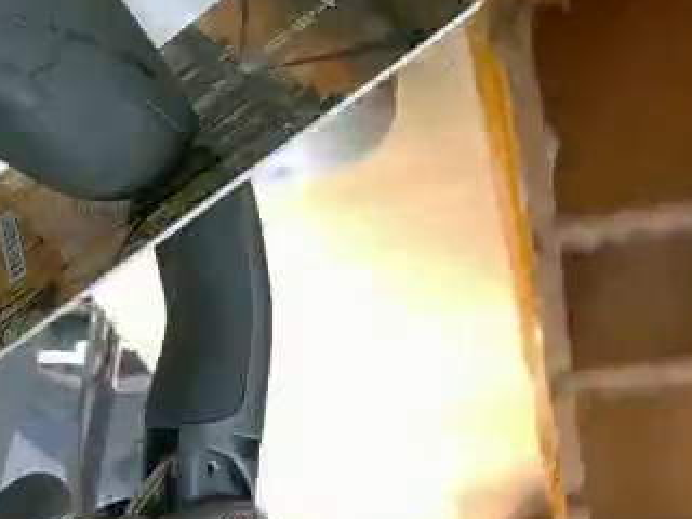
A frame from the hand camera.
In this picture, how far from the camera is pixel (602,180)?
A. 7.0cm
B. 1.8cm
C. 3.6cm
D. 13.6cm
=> D
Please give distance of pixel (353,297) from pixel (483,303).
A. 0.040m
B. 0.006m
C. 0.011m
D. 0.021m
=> A
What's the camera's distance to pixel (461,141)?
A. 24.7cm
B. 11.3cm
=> A
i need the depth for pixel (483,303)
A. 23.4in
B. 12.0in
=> B
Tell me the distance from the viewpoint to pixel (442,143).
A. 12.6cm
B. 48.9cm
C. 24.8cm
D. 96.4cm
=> C
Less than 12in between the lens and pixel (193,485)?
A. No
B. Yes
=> B
